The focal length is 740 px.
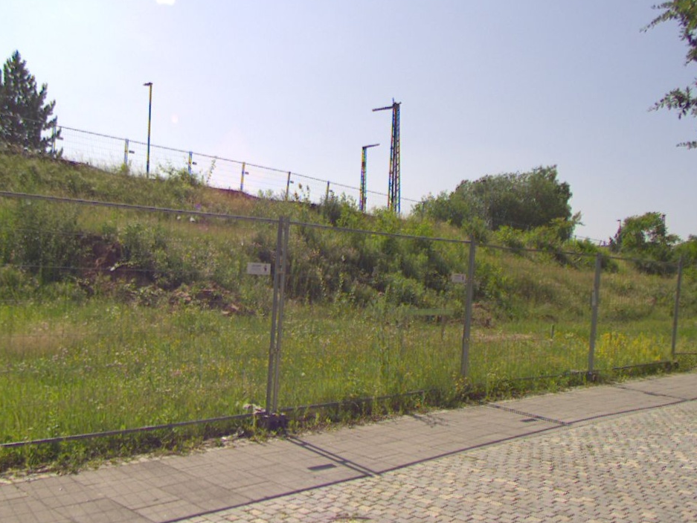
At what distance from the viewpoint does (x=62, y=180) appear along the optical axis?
2500cm

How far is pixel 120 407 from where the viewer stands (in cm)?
649

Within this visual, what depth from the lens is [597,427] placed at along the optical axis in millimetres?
8252

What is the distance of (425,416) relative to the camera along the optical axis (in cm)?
825

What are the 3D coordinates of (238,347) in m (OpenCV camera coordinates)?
(-1.75, 1.30, 11.50)

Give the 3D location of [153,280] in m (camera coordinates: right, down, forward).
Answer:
(-4.90, 0.44, 18.01)

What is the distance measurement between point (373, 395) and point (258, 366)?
1782mm

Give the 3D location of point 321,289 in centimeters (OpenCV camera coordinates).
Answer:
(-88, 81, 2276)

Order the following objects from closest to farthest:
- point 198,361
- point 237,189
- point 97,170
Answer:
point 198,361, point 97,170, point 237,189

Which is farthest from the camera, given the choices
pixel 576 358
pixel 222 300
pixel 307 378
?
pixel 222 300

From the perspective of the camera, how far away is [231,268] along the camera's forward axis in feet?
64.2

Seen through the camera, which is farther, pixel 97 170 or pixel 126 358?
pixel 97 170

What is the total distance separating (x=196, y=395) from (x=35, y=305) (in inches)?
281

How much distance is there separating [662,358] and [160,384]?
10442 mm

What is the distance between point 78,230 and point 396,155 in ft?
164

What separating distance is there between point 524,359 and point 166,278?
31.7 feet

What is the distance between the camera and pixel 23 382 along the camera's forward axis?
678 centimetres

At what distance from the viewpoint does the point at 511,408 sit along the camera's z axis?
30.0 feet

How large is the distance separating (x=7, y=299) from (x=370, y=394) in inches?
334

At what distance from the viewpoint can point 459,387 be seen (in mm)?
9272

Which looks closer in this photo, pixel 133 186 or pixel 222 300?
pixel 222 300

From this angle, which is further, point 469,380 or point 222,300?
point 222,300

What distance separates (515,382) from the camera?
34.9ft
